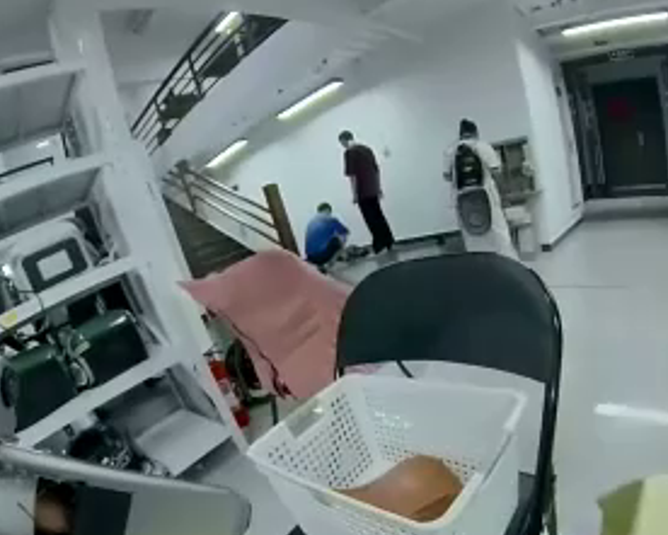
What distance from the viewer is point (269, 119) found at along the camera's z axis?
604.6cm

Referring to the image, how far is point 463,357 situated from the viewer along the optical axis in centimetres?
55.7

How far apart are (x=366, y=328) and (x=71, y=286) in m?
1.180

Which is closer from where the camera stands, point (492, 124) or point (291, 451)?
point (291, 451)

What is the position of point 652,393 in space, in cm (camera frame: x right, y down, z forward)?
(126.7, 41.7, 107.5)

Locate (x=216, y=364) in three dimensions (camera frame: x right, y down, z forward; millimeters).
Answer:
(-628, 482, 1868)

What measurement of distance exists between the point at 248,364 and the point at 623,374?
2015 mm

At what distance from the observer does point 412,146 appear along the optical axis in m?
4.618

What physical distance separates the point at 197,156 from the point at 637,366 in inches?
268.97

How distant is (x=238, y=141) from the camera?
21.067 ft

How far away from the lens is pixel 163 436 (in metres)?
1.689

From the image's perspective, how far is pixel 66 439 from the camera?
1383mm

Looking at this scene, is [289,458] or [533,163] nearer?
[289,458]

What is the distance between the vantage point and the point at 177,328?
5.646 ft

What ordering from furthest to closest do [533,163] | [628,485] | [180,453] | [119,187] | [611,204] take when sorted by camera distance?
[611,204] > [533,163] > [119,187] > [180,453] > [628,485]

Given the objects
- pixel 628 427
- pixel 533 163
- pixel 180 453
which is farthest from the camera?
pixel 533 163

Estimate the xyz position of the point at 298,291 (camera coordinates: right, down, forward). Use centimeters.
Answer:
(-11.3, 7.5, 119.2)

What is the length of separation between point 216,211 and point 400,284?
5.764 m

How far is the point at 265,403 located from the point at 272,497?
0.895 m

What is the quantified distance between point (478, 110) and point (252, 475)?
419.3cm

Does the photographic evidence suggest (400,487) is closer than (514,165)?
Yes

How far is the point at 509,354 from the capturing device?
49.6 cm

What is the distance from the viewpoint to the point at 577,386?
130.1 centimetres
